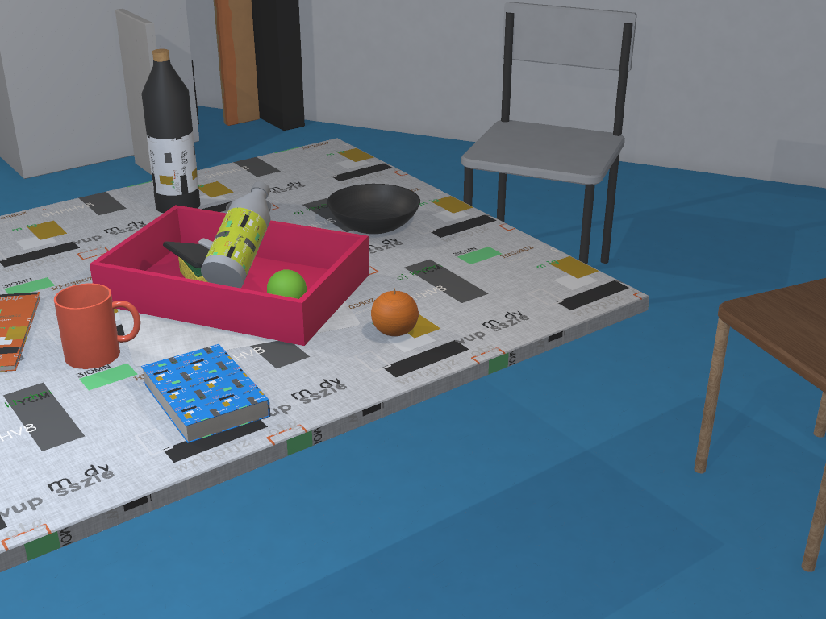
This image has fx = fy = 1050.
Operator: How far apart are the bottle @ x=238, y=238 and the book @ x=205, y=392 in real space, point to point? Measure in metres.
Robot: It's about 0.30 meters.
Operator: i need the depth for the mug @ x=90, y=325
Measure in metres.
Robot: About 1.52 meters.
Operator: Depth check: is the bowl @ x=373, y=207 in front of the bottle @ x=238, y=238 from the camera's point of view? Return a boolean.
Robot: False
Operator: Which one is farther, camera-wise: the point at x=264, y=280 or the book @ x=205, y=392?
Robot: It's the point at x=264, y=280.
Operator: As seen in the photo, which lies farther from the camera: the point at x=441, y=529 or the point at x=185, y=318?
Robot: I'd go with the point at x=441, y=529.
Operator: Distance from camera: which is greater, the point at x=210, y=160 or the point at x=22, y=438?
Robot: Looks like the point at x=210, y=160.
